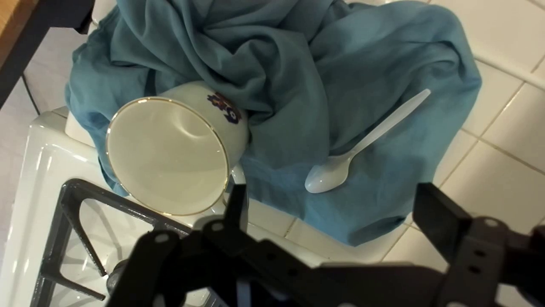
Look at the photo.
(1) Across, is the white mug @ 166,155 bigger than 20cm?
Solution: No
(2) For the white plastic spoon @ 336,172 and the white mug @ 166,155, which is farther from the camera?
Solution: The white plastic spoon
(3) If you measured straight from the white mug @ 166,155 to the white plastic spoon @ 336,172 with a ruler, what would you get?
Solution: Roughly 154mm
